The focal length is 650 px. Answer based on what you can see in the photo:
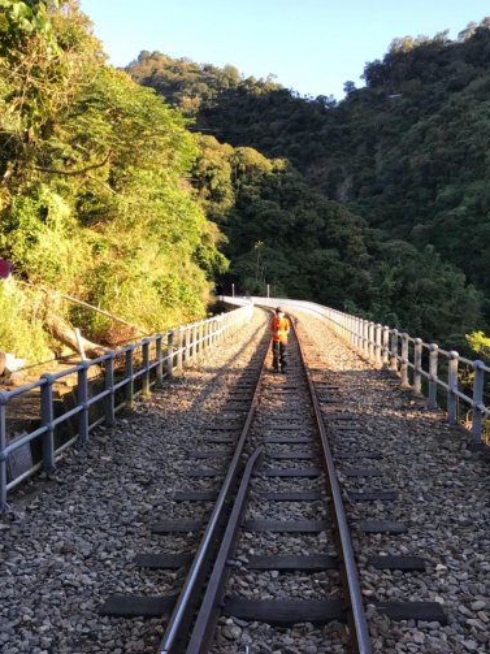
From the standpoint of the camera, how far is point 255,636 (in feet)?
12.6

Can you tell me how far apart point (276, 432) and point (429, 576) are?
486 centimetres

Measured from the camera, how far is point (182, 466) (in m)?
7.74

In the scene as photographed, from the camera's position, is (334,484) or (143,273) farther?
(143,273)

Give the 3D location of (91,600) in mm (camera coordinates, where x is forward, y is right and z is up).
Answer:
(4376, -1026, -1827)

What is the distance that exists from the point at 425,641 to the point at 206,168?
2850 inches

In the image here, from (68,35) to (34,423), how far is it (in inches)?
577

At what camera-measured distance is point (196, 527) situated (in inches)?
223

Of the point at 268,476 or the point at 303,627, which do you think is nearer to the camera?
the point at 303,627

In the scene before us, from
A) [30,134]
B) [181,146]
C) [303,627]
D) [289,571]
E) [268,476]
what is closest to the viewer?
[303,627]

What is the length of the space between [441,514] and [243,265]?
66.2 metres

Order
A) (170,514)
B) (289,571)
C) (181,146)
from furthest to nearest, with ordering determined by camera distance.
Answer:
(181,146), (170,514), (289,571)

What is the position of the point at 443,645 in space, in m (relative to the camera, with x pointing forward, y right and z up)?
(3.73, 1.15, -1.84)

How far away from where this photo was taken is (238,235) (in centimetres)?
7521

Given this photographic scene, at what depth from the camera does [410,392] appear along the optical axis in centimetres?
1305

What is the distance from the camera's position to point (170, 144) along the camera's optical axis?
20877 mm

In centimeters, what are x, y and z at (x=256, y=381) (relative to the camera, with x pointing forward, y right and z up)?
(1370, 25, -115)

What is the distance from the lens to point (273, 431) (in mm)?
9550

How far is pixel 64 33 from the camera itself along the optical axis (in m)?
18.5

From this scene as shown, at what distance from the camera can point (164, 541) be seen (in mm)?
5423

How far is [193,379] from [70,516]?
8.65m

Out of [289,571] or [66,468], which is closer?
[289,571]

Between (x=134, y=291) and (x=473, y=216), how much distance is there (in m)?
57.0
